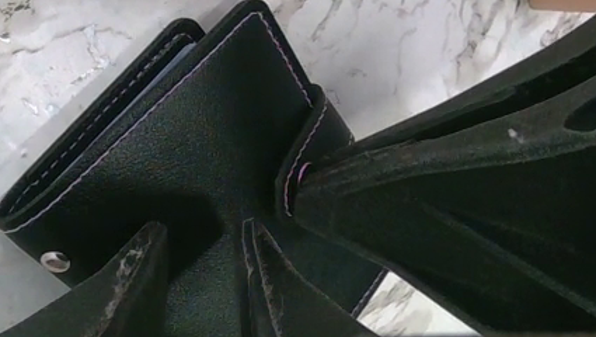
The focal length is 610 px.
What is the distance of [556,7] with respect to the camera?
0.245m

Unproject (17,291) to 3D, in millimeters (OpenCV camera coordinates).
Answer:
(-70, 31, 144)

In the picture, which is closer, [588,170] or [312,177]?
[588,170]

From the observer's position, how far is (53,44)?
13.6cm

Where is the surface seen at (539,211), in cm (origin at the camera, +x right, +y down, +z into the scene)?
(4.8, 0.9, 12.8)

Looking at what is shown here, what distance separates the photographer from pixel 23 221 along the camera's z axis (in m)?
0.130

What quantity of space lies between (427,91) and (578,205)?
0.108 metres

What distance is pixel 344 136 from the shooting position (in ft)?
0.584

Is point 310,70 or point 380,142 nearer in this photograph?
point 380,142

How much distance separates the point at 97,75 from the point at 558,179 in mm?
104

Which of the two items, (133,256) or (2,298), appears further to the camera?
(2,298)

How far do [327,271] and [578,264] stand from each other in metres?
0.082

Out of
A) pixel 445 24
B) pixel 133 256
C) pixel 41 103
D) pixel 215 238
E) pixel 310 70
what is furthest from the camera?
pixel 445 24

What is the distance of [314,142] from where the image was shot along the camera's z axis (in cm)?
16.9

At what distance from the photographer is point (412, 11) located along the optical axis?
0.210 meters

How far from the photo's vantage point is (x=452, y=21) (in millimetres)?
224

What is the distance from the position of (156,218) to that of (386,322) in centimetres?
12.7

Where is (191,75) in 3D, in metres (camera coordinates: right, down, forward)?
(-0.026, -0.022, 0.144)

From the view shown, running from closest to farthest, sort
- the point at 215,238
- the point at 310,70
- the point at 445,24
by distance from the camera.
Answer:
1. the point at 215,238
2. the point at 310,70
3. the point at 445,24

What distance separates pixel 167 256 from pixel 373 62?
0.098 meters

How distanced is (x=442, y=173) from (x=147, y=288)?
6.6 centimetres

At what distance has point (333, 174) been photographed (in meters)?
0.155

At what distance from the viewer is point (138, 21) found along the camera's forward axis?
5.81 inches
